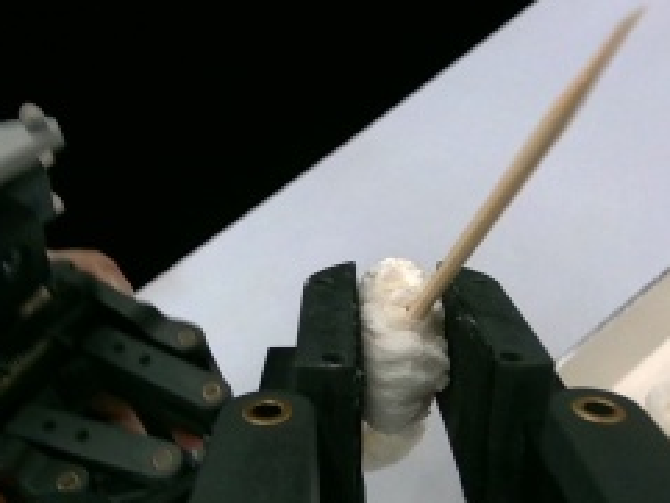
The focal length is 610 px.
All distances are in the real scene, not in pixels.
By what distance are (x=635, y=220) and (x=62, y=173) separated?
1.005m

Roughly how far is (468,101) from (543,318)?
24.3cm

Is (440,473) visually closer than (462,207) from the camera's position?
Yes

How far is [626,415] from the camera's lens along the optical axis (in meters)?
0.067

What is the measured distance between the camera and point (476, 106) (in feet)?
1.389

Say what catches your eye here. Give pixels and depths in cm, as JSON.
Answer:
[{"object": "white puff", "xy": [398, 348], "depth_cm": 8.9}]

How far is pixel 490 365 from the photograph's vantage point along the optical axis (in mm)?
76

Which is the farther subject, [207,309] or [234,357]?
[207,309]

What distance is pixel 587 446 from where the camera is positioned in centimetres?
6.3

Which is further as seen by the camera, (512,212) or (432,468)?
(512,212)

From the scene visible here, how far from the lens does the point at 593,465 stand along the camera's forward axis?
0.060 meters

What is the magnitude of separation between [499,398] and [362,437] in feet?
0.067

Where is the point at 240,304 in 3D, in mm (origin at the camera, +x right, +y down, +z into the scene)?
(-59, 34, 382)

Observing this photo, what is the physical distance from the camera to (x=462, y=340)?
0.287ft

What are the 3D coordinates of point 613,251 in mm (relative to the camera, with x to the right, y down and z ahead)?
(114, 0, 246)

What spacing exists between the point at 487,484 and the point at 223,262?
0.376 m

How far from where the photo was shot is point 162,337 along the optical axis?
17.6 cm

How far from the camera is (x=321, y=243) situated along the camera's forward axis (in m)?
0.388
